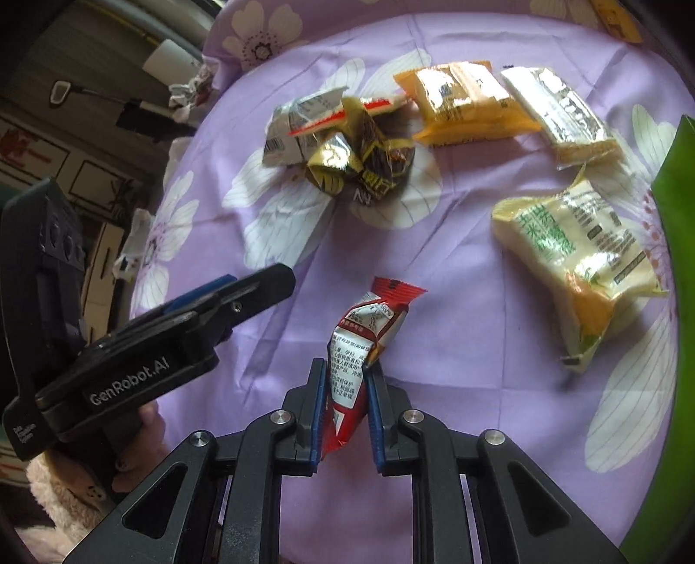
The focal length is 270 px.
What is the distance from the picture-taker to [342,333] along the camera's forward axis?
11.6cm

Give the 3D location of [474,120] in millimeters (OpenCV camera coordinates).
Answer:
(79, -108, 123)

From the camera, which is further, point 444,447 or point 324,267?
point 324,267

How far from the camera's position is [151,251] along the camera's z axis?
332 mm

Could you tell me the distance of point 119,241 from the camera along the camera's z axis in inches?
61.62

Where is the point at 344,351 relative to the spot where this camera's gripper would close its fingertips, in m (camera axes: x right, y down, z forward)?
(-0.002, -0.013, -0.015)

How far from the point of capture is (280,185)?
0.716 ft

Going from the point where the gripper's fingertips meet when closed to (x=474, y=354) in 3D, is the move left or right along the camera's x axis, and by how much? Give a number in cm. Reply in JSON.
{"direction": "right", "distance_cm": 6.3}

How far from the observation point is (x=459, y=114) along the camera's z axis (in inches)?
4.90

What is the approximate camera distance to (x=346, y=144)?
0.431 ft

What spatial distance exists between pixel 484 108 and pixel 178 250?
340mm

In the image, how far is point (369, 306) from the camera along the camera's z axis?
0.115 meters

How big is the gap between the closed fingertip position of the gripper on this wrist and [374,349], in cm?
2.5

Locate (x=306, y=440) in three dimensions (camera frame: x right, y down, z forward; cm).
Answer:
(-1.2, 4.4, 7.4)

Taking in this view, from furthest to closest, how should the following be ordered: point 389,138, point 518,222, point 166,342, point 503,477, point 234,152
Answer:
point 234,152 > point 389,138 > point 518,222 > point 166,342 > point 503,477

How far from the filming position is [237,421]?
0.176 metres

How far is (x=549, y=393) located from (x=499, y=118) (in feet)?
0.516

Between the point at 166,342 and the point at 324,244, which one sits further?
the point at 324,244

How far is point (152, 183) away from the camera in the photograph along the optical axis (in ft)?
5.673

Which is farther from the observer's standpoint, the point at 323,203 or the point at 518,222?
the point at 323,203

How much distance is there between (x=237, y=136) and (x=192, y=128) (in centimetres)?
38.5

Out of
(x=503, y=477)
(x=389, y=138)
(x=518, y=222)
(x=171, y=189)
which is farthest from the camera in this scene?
(x=171, y=189)

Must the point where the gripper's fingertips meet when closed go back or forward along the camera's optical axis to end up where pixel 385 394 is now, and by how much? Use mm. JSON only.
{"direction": "back", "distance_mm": 37}

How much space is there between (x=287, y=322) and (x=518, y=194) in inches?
6.59

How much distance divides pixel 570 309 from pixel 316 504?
17.6cm

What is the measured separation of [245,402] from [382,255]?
0.462 ft

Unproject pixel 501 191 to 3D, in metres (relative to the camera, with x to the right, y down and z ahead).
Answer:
(0.091, -0.061, 0.127)
